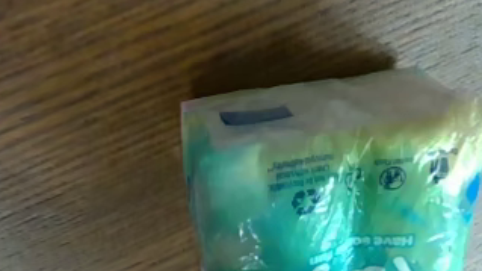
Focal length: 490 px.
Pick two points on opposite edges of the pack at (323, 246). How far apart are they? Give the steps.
Physical size ≈ 5.0 cm
Edge pixels: (201, 263), (469, 228)
Size in the image = √((469 - 201)² + (263 - 228)²) = 270 px
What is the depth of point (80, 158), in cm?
9.2
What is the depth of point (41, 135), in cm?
8.8
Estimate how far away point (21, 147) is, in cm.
8.7
